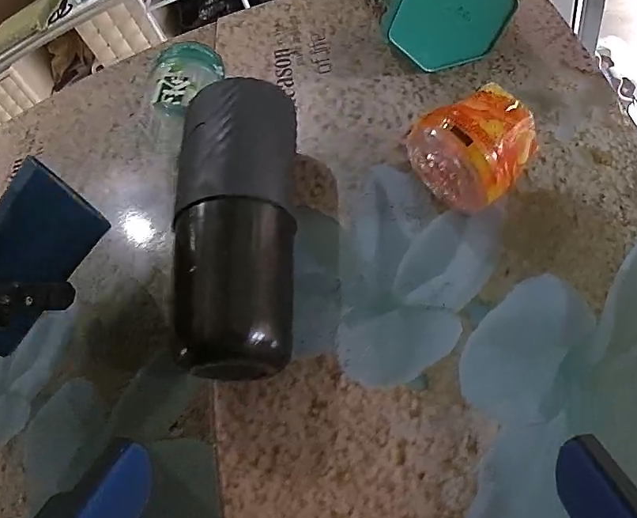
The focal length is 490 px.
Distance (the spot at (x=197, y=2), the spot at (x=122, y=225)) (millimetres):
1470
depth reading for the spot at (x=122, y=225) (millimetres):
366
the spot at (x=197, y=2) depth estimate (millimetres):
1509
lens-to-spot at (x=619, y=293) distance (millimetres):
246
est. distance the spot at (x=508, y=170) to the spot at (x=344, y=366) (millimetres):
145
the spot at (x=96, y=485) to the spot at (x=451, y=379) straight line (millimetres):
205
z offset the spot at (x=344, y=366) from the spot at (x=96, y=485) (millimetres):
185
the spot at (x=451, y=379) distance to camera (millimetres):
251
